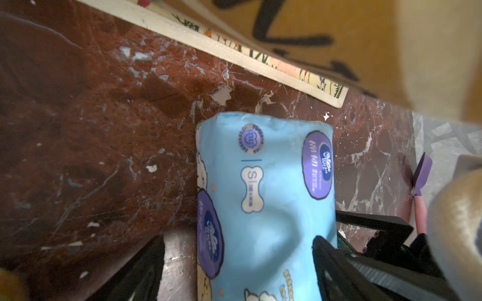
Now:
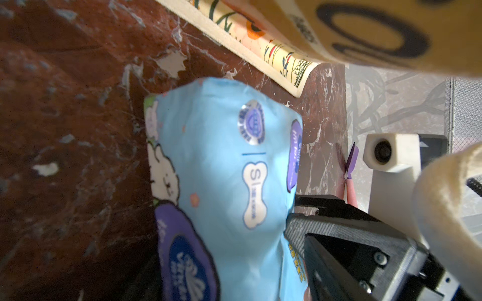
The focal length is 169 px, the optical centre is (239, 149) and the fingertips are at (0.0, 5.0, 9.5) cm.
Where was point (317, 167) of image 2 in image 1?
[367, 178]
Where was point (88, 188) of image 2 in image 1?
[171, 182]
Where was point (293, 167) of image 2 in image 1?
[316, 174]
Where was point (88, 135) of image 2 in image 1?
[171, 148]
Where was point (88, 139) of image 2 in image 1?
[171, 151]
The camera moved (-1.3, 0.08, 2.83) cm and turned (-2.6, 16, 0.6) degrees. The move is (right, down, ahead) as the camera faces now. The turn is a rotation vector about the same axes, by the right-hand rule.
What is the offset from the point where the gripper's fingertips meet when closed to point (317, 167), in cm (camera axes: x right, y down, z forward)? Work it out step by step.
Match in image 1: (367, 178)
Lens distortion: small
With the camera's turn undone = (367, 178) rotated by (2.6, -16, -0.6) degrees = (304, 166)
Parallax in x = 304 - 317 = -13 px
Pixels from centre = 304 - 239 = 65 px
Depth = (focal length · move right - pixels from centre · move ahead) / parallax = (169 · (-1.3) - 65 · 2.83) / (-13) = (-219.7 - 183.95) / (-13) = -403.65 / (-13) = 31.0 cm
Right of the camera ≈ 14.3 cm
Down from the camera ≈ 3.0 cm
From the fingertips = (right, down, depth) - fingertips = (14.3, 3.0, 31.0) - (0.0, 5.0, 9.5) = (14.3, -2.0, 21.5) cm
If I closed now, would that point be between the fingertips? no
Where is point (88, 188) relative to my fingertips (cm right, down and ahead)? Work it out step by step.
Match in image 1: (171, 182)
Lens distortion: small
With the camera's turn undone = (171, 182) rotated by (2.6, -16, -0.6) degrees = (109, 180)
Parallax in x = 109 - 88 = 21 px
Pixels from centre = 109 - 239 = -130 px
Depth = (focal length · move right - pixels from centre · move ahead) / parallax = (169 · (-1.3) - (-130) · 2.83) / 21 = (-219.7 - (-367.9)) / 21 = 148.2 / 21 = 7.1 cm
Right of the camera = (x - centre x) · depth / focal length = (88 - 239) · 7.1 / 169 = -6.3 cm
Down from the camera = (y - centre y) · depth / focal length = (188 - 149) · 7.1 / 169 = 1.6 cm
From the fingertips = (right, down, depth) - fingertips = (-6.3, 1.6, 7.1) - (0.0, 5.0, 9.5) = (-6.3, -3.4, -2.4) cm
If I closed now, would that point be between the fingertips? no
